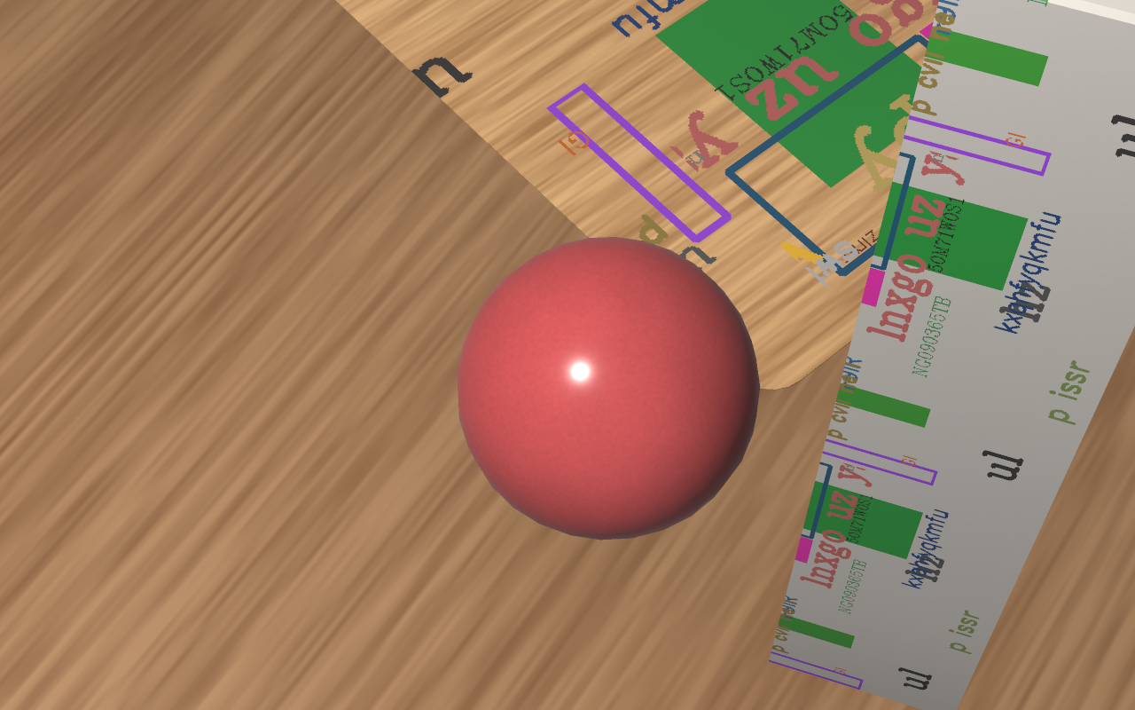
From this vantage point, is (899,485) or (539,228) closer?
(899,485)

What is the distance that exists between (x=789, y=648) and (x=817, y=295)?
0.282 ft

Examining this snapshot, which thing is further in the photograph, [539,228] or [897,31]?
[897,31]

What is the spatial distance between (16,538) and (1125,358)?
22.7 cm

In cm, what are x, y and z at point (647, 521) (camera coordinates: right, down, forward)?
(1.5, 3.0, 38.0)

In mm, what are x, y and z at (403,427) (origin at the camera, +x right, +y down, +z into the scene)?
(-33, 15, 420)

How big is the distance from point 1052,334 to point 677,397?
9.7cm

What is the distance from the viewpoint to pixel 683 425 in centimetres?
36.9

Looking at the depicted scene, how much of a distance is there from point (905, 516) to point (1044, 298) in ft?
0.219

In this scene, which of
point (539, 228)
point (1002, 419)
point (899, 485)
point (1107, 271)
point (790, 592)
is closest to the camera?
point (1107, 271)

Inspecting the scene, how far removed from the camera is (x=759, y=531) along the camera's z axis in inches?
16.14

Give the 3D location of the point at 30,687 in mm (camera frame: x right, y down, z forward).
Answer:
(-100, 62, 389)

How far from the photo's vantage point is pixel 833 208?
0.452 m

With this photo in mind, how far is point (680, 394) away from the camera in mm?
368

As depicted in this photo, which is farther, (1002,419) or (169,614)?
(169,614)

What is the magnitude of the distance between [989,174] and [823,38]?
22.3 centimetres

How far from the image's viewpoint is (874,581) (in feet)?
1.166

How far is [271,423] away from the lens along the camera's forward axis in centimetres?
42.0

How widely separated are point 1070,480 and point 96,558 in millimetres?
192

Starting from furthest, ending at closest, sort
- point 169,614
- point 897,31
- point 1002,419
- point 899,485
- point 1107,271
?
point 897,31, point 169,614, point 899,485, point 1002,419, point 1107,271

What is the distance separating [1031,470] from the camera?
0.312 meters

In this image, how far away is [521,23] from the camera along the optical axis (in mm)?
478

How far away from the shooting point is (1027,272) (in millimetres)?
274
